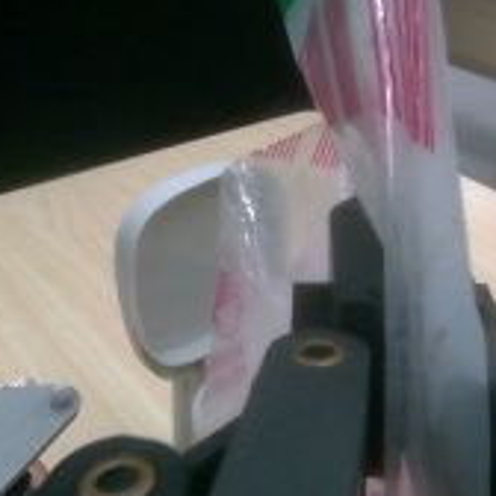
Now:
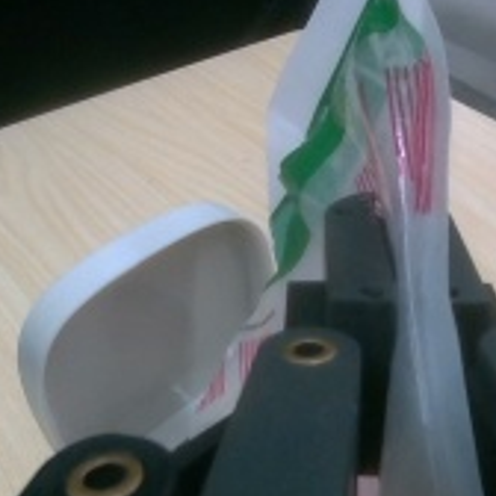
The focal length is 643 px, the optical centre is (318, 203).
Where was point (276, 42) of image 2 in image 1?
[284, 121]
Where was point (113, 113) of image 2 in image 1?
[143, 171]
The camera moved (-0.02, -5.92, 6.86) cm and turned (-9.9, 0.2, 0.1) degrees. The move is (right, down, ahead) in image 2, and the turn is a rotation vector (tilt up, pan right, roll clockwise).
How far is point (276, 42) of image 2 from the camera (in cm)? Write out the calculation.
In image 1: (284, 121)
Lens distortion: small
With the camera's turn undone = (284, 121) rotated by (9.9, -0.2, -0.1) degrees = (280, 4)
Shift in y = 4 - 42 = -38 px
Pixels from centre = 4 - 203 = -199 px
Depth = (focal length * move down - pixels from centre * move ahead) / shift = (643 * (-5.92) - (-199) * 6.86) / (-38) = (-3806.56 - (-1365.14)) / (-38) = -2441.42 / (-38) = 64.2 cm
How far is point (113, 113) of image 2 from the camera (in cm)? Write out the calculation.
In image 1: (143, 171)
Lens distortion: small
With the camera's turn undone = (143, 171) rotated by (9.9, -0.2, -0.1) degrees = (136, 58)
Shift in y = 58 - 113 = -55 px
Pixels from centre = 58 - 203 = -145 px
Depth = (focal length * move down - pixels from centre * move ahead) / shift = (643 * (-5.92) - (-145) * 6.86) / (-55) = (-3806.56 - (-994.7)) / (-55) = -2811.86 / (-55) = 51.1 cm
